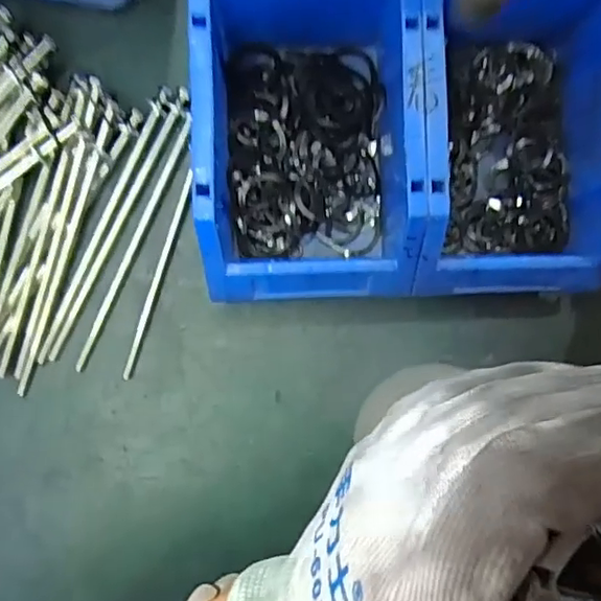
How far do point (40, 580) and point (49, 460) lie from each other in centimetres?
6.5

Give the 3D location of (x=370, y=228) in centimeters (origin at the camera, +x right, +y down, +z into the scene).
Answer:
(4.1, -4.1, 35.6)

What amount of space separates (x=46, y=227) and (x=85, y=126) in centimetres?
5.8

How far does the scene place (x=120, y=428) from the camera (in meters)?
0.35

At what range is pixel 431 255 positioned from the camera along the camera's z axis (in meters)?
0.31

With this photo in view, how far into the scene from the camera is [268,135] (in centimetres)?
34.2

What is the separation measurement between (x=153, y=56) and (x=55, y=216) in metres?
0.10

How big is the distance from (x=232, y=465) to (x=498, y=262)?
0.18 meters

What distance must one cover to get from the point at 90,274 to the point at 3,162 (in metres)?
0.07

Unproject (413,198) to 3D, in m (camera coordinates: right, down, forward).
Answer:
(0.053, -0.047, 0.286)

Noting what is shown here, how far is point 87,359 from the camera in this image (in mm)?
350

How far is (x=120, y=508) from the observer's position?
345mm

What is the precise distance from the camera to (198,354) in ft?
1.16

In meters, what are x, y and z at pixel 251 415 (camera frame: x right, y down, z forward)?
(-0.028, 0.066, 0.353)

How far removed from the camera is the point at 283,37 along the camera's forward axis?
1.135 feet

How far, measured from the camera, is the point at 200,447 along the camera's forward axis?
0.35m

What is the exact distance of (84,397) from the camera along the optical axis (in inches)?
13.74

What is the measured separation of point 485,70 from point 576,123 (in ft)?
0.20
